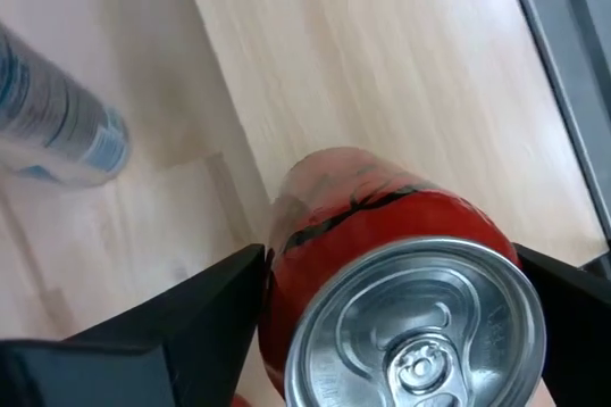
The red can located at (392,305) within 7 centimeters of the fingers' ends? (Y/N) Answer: Y
